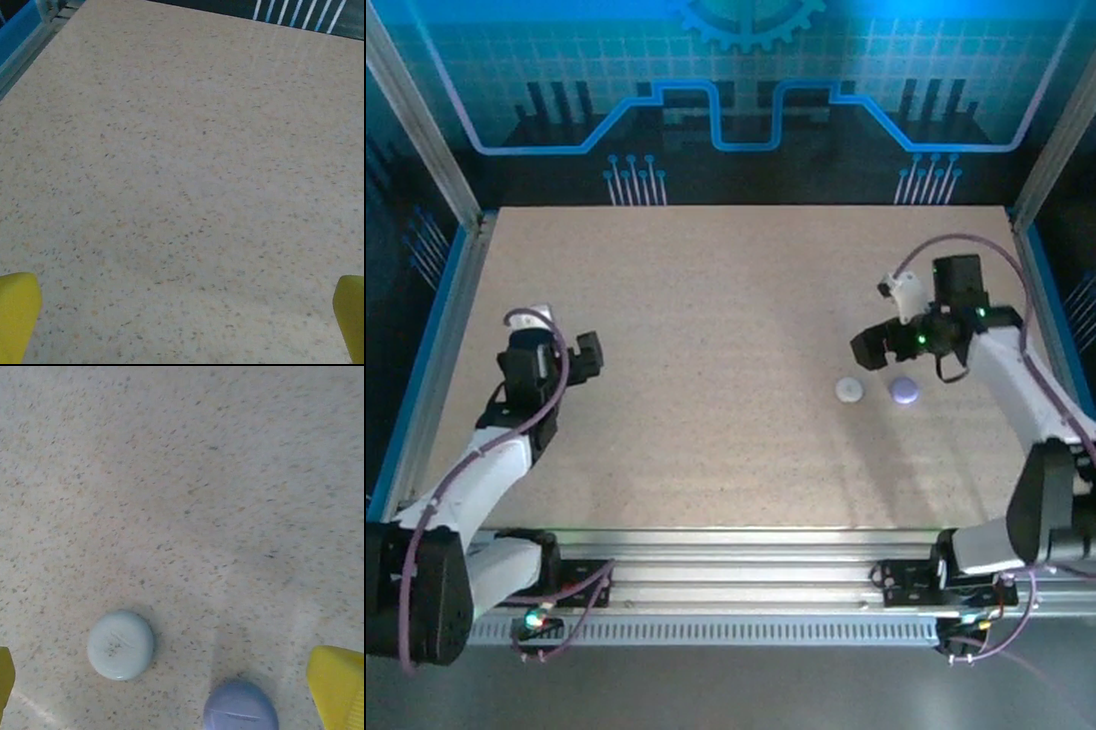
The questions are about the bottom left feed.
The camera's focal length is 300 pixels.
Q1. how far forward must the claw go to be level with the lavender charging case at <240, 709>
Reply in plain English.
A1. The lavender charging case at <240, 709> is 0.06 metres ahead.

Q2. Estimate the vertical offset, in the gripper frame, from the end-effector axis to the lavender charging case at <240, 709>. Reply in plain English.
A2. You need 0.11 metres down.

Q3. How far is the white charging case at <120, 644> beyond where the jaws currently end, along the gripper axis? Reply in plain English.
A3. 0.09 metres ahead.

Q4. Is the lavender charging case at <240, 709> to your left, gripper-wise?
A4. no

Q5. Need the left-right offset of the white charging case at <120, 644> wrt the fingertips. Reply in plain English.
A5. About 0.03 metres left.

